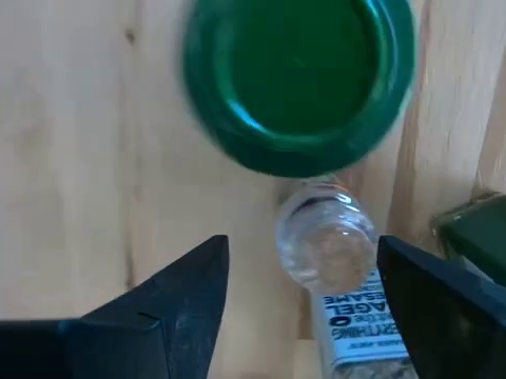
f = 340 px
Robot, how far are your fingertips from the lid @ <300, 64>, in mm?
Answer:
Approximately 63 mm.
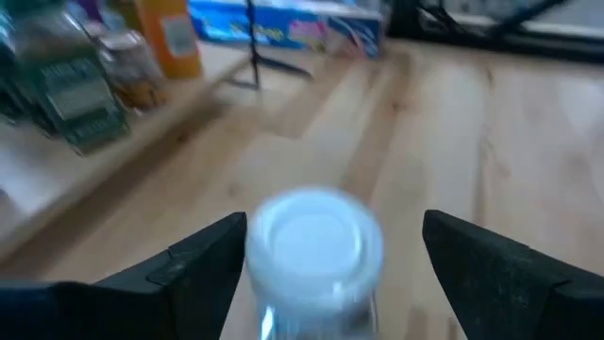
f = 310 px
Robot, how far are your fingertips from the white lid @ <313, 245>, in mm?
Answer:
Approximately 14 mm.
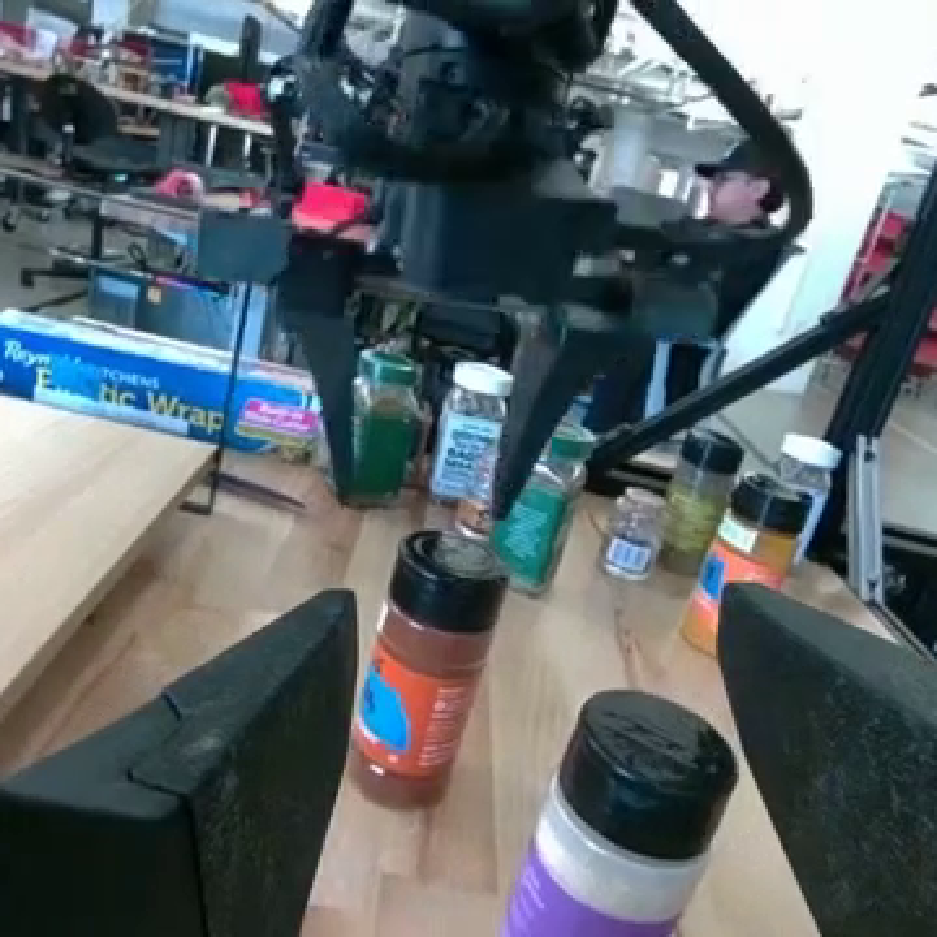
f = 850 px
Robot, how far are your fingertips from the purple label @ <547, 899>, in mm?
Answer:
Approximately 150 mm.
